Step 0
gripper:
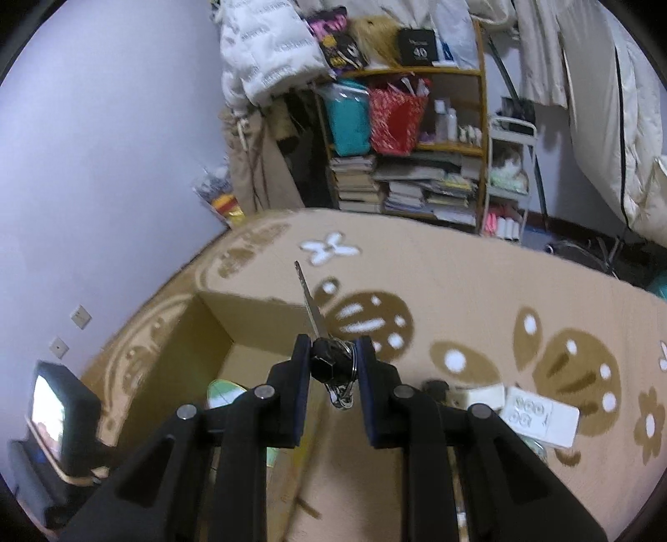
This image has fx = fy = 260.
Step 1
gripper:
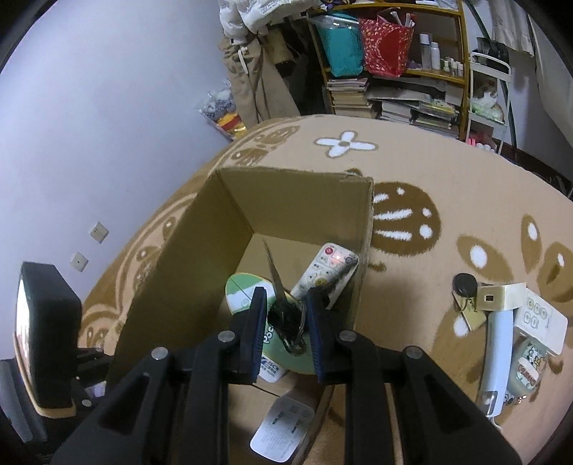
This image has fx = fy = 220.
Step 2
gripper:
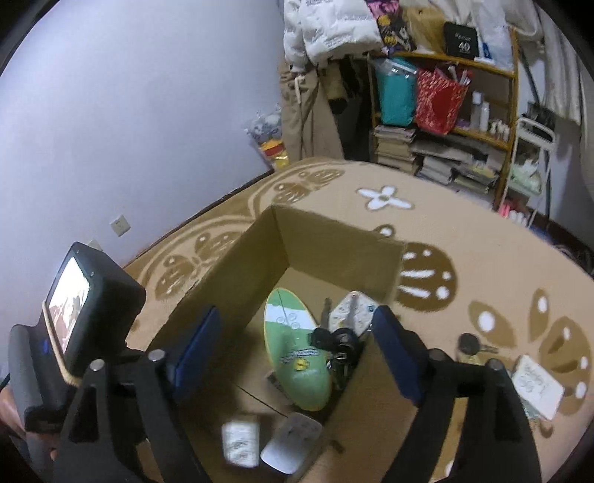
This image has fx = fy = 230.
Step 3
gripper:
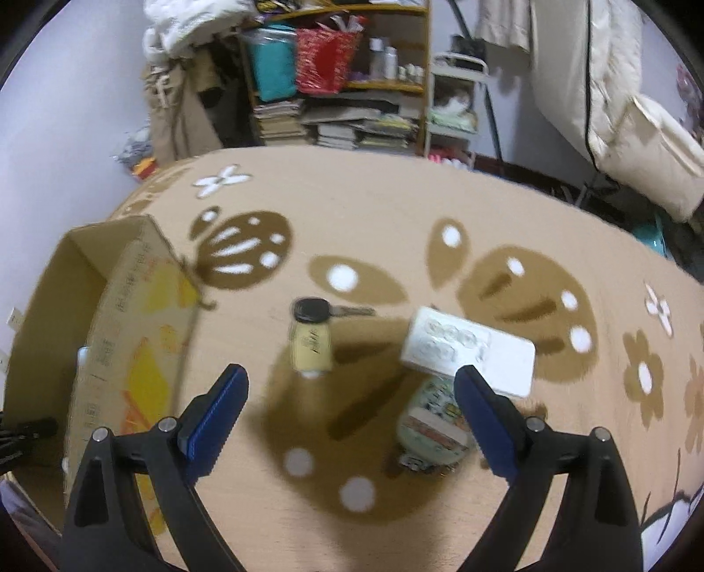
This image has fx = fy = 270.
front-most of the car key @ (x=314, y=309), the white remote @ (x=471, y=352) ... the white remote
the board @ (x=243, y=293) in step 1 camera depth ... 22 cm
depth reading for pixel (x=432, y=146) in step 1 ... 30 cm
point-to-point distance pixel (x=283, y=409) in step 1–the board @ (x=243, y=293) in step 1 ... 13 cm
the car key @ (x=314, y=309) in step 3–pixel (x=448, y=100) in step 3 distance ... 99 cm
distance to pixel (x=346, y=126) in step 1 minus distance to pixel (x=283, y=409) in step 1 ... 29 cm
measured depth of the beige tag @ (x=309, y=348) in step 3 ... 21 cm
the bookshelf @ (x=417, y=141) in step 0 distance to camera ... 88 cm
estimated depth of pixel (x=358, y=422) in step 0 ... 24 cm
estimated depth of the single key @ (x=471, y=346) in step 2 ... 18 cm
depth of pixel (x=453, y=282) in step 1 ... 18 cm
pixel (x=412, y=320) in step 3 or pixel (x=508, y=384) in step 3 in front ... pixel (x=508, y=384) in step 3
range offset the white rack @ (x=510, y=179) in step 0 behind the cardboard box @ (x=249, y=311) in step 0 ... 52 cm
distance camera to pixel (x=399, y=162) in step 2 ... 100 cm
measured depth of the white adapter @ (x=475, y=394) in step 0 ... 19 cm
